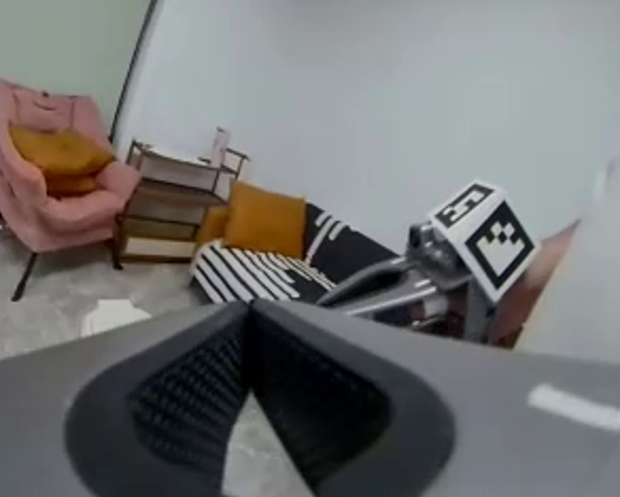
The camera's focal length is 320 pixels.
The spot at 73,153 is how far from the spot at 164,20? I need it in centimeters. 101.6 centimeters
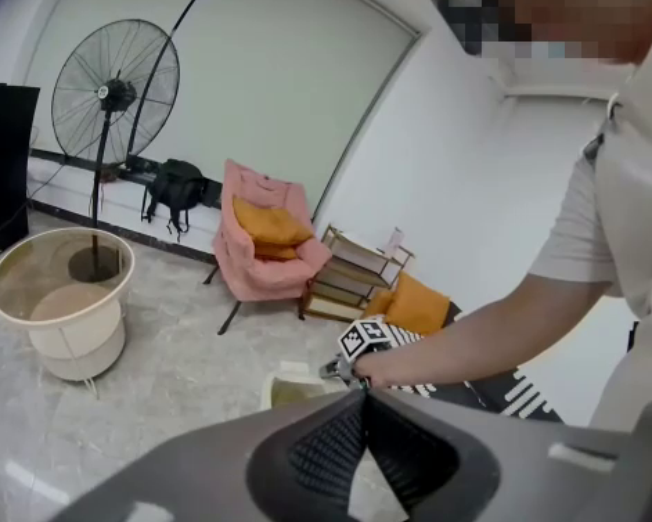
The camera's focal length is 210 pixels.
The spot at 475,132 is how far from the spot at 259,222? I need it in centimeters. 206.7 centimeters
